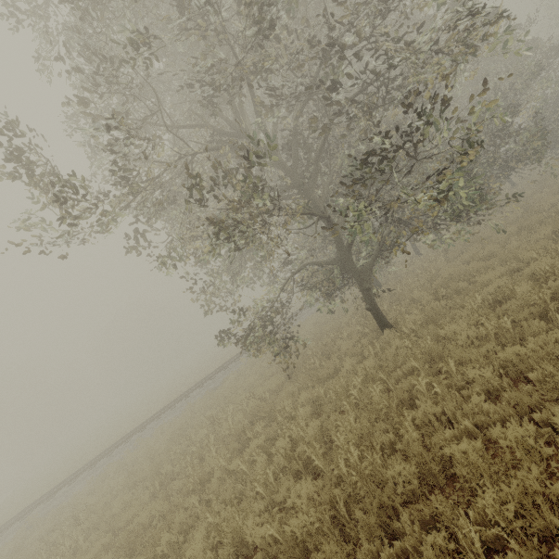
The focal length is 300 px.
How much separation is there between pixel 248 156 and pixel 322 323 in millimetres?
13927

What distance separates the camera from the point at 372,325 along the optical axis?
11.7 m

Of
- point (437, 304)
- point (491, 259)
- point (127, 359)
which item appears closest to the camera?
point (437, 304)

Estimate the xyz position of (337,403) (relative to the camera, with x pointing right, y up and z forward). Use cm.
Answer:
(161, -345, 830)

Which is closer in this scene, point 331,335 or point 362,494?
point 362,494

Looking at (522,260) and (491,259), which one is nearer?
(522,260)

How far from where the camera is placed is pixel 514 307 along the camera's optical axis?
720 centimetres

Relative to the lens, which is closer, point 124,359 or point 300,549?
point 300,549

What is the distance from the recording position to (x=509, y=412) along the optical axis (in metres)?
4.94

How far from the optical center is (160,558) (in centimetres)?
662

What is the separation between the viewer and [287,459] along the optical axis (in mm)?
6736

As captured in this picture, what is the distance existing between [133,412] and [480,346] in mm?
34982

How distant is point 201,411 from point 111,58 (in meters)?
16.0

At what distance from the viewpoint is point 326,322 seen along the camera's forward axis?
61.0 feet

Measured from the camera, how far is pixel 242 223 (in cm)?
711

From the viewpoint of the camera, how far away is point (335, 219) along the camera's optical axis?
11421 mm

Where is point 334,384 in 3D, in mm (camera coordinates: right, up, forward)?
(1638, -3162, 9011)

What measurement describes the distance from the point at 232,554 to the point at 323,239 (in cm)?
1271

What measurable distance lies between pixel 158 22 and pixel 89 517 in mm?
14952

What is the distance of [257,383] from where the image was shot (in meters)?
14.7

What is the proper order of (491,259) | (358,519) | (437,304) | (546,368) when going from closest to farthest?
(358,519)
(546,368)
(437,304)
(491,259)

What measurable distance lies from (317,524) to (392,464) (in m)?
1.55

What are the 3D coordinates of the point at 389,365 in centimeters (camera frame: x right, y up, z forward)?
(311, -244, 849)
